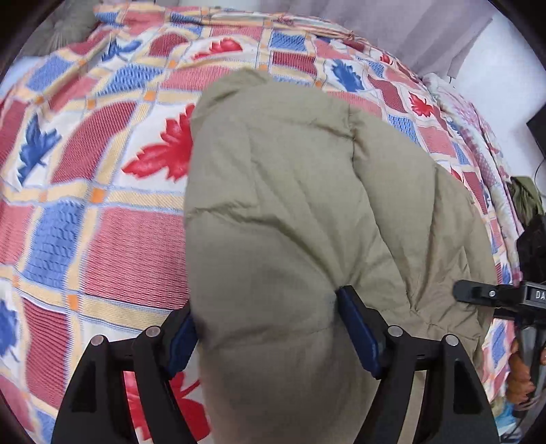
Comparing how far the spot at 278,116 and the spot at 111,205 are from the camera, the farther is the spot at 111,205.
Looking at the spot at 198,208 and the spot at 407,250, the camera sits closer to the spot at 198,208.
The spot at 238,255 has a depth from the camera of 102 millimeters.
